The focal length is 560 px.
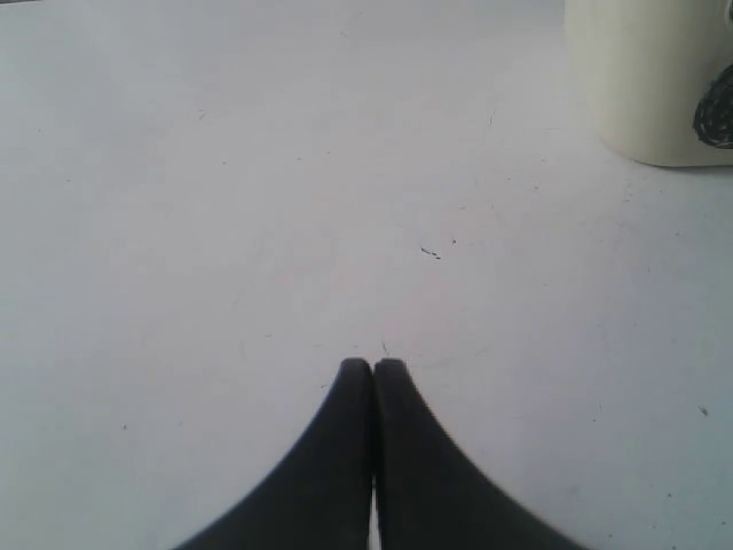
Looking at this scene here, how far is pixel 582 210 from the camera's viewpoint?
1.079 feet

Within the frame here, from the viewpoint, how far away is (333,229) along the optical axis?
0.34m

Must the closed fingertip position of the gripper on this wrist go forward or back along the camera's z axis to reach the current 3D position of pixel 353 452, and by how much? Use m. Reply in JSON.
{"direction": "back", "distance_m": 0.039}

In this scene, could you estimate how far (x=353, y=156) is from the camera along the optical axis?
395mm

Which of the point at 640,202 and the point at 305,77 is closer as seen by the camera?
the point at 640,202

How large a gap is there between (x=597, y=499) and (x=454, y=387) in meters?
0.07

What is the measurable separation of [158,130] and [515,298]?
31.7 centimetres

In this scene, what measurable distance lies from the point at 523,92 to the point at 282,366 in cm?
28.5

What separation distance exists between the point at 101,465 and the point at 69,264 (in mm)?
147

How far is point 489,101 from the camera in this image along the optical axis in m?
0.43

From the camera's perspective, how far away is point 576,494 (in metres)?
0.21

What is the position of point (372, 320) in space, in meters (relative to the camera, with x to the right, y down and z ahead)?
(0.004, 0.036, 0.287)

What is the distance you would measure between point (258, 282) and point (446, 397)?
0.12m

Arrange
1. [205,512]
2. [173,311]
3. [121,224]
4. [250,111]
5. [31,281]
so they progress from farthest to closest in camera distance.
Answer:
[250,111], [121,224], [31,281], [173,311], [205,512]

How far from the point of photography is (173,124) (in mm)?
457

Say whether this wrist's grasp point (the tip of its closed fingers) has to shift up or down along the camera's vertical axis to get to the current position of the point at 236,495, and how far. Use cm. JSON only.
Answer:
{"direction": "down", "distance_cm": 6.7}

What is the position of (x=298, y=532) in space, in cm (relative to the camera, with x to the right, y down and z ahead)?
(-0.7, 3.0, 6.1)

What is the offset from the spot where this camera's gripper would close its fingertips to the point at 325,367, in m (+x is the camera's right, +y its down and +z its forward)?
(-0.020, 0.024, 0.149)

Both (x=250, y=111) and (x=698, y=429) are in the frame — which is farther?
(x=250, y=111)

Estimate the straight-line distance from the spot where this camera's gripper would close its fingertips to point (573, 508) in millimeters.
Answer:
135

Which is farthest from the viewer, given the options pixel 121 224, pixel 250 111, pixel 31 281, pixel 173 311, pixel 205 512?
pixel 250 111

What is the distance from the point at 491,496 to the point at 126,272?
12.10 inches

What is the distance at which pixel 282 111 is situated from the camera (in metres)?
0.45

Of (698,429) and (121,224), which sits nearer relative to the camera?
(698,429)

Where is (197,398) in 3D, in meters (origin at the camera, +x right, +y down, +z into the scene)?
(-0.078, 0.069, 0.265)

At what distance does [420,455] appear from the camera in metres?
0.08

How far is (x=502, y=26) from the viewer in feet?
1.68
